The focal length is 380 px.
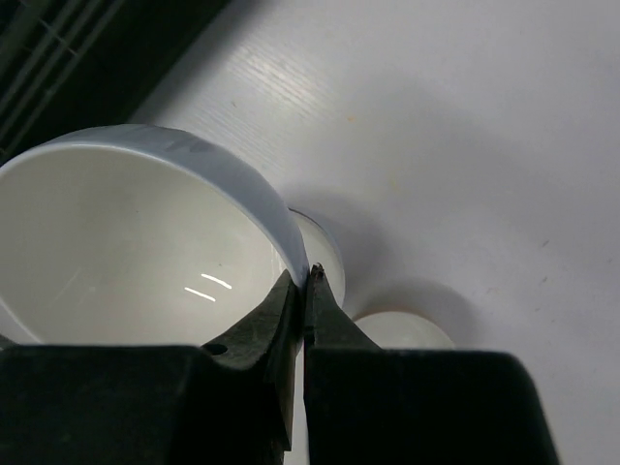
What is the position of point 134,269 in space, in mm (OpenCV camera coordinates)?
(-80, 17, 165)

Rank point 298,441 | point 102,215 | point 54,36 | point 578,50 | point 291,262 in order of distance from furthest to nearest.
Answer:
point 578,50, point 54,36, point 102,215, point 291,262, point 298,441

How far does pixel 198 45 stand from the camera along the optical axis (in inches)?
13.25

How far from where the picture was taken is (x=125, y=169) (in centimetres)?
13.9

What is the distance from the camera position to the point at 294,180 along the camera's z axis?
1.173 ft

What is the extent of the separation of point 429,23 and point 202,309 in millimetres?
294

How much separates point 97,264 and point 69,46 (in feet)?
0.748

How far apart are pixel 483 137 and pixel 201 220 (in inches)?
10.80

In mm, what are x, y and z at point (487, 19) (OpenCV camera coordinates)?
(142, -175, 314)

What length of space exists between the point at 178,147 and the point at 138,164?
0.038 metres

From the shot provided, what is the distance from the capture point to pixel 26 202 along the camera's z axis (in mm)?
126

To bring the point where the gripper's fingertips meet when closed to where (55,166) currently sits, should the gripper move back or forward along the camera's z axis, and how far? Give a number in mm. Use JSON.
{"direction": "back", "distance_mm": 26}

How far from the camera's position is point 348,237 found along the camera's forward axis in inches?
14.41

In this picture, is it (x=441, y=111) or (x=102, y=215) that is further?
(x=441, y=111)

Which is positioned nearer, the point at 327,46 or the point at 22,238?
the point at 22,238

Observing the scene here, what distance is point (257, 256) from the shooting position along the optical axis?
0.533 ft

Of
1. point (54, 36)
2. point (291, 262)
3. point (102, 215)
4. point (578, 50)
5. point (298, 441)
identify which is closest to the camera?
point (298, 441)

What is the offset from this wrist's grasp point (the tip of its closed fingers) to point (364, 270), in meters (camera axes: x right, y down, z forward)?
(0.051, 0.021, 0.222)

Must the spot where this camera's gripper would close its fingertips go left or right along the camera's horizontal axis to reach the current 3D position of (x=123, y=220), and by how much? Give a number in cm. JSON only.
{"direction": "left", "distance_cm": 7.3}

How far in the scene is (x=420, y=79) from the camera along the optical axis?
0.329 meters

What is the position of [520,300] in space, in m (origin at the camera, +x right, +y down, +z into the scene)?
(0.196, 0.068, 0.365)

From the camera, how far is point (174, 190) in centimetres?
14.9

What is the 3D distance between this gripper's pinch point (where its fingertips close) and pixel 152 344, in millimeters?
81

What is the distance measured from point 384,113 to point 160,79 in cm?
20.2

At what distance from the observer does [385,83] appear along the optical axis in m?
0.332

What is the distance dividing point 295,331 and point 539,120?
0.334 m

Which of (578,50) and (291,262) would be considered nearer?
(291,262)
